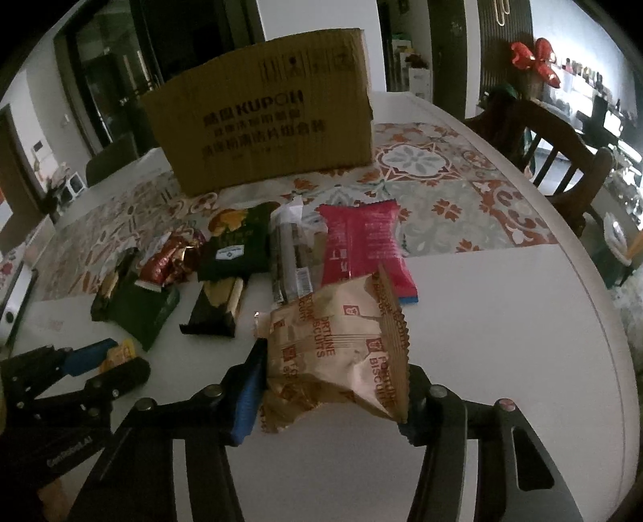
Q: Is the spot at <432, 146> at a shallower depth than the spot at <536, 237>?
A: No.
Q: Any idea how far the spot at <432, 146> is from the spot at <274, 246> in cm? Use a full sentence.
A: The segment joining the spot at <432, 146> and the spot at <274, 246> has a length of 24.8 centimeters.
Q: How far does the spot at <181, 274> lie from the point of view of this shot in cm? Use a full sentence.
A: Relative to the camera, the spot at <181, 274> sits at a depth of 17.5 centimeters.
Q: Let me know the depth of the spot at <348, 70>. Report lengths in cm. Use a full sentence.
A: From where the picture was taken, the spot at <348, 70> is about 15.7 centimeters away.
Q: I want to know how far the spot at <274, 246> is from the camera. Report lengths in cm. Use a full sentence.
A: The distance between the lens and the spot at <274, 246> is 16.5 centimeters.
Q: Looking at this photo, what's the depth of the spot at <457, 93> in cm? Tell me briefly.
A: The depth at the spot at <457, 93> is 185.1 centimeters.
